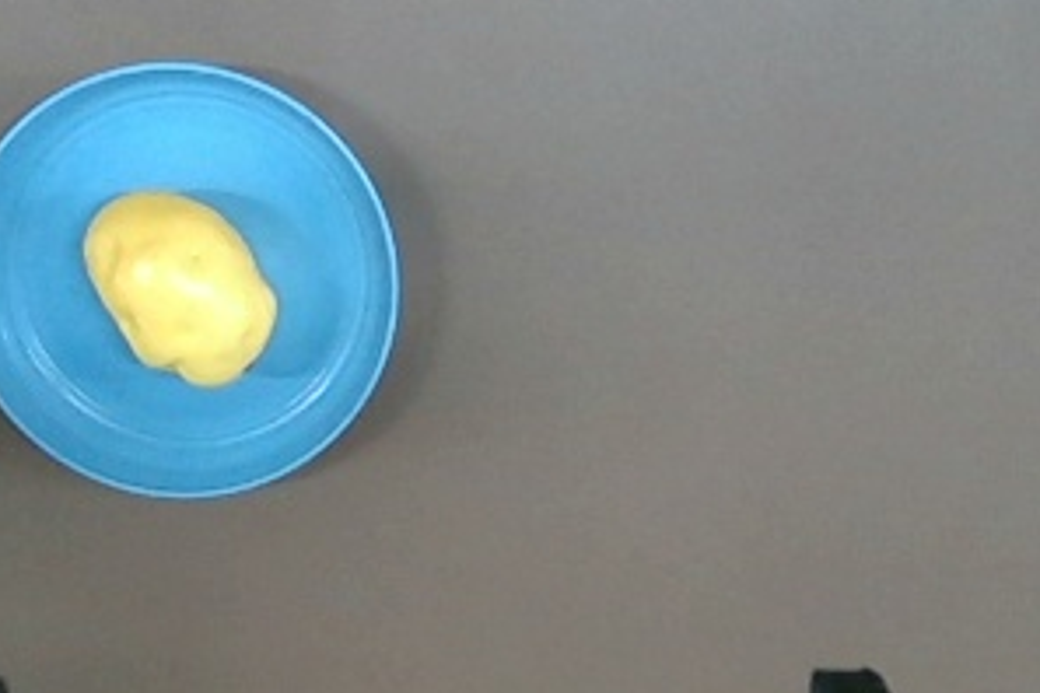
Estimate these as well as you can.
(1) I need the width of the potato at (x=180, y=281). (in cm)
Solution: 6.4 centimeters
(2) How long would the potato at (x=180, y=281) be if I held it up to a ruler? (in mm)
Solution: 90 millimeters
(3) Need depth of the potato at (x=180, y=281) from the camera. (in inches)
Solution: 22.5 inches
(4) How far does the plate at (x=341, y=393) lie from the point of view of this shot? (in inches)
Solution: 24.3 inches
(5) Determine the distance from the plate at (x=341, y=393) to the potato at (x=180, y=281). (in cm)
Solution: 9.4 centimeters
